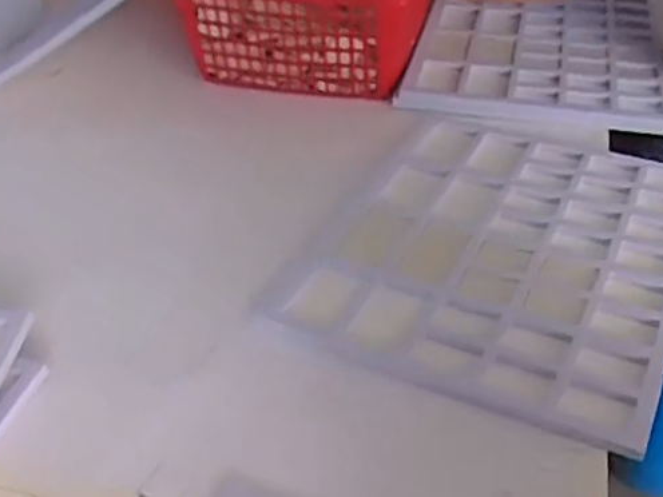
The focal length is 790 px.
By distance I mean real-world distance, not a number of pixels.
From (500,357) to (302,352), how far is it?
172mm

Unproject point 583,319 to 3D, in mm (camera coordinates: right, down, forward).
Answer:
(227, 64, 711)

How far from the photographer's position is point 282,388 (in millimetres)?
661

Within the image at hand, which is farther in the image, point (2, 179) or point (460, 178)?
point (2, 179)

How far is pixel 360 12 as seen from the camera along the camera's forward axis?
3.168 feet

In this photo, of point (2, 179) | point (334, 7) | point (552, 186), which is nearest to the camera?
point (552, 186)

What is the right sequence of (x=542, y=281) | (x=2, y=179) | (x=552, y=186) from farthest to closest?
(x=2, y=179) → (x=552, y=186) → (x=542, y=281)

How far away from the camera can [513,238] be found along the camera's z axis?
802mm

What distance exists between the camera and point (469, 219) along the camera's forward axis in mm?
833

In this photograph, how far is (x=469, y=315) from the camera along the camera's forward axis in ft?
2.382

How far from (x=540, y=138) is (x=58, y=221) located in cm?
67.5

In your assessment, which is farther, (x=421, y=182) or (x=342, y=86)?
(x=342, y=86)

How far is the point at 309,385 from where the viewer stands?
66.7 cm

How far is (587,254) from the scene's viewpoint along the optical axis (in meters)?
0.774

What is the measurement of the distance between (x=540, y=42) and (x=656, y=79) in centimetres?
17.2

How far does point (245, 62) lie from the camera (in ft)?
3.447

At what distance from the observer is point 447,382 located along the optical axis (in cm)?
67.0

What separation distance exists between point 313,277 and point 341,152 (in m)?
0.334

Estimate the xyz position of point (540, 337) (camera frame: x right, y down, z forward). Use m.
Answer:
(0.185, 0.078, 0.697)

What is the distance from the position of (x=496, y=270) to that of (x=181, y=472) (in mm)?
353

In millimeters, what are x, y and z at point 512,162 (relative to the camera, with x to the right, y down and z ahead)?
(215, -102, 936)

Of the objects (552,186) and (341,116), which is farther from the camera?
(341,116)

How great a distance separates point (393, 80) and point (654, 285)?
1.799 feet
